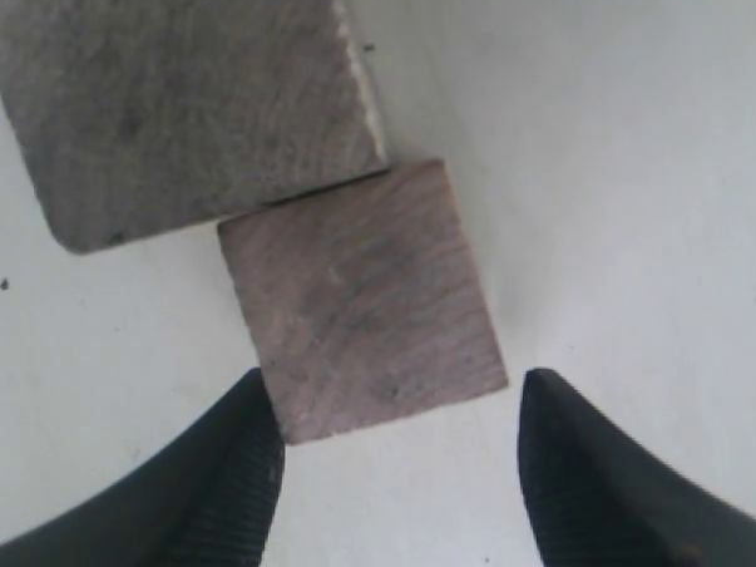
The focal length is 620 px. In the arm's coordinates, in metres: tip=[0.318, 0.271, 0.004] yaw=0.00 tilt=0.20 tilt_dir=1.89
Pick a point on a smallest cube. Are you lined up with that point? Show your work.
Smallest cube: pixel (364, 304)
Where the gripper would land: (410, 369)
Offset right in the image: about -0.007 m
Offset up in the image: about 0.027 m
Image right, in the arm's axes = (cos(yaw), sin(yaw)) = (cos(0.00), sin(0.00)) = (1.000, 0.000)
Image up, in the arm's axes = (-sin(yaw), cos(yaw)) = (0.000, 1.000)
Move = offset right * image right + offset up * image up = -0.007 * (1.000, 0.000) + 0.027 * (0.000, 1.000) = (-0.007, 0.027) m
Target = tip + move = (0.318, 0.271) + (-0.007, 0.027) = (0.311, 0.298) m
Length of the move = sqrt((-0.007)^2 + 0.027^2) = 0.028 m
Lined up (within 0.02 m)? 0.028 >= 0.02, so no
